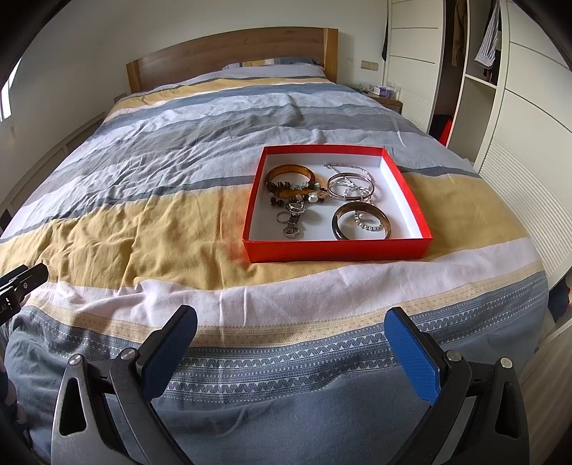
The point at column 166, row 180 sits 35.4 centimetres from the camera.
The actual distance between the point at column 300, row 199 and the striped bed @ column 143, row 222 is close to 23.3 centimetres.
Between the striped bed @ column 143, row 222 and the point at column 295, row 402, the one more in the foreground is the point at column 295, row 402.
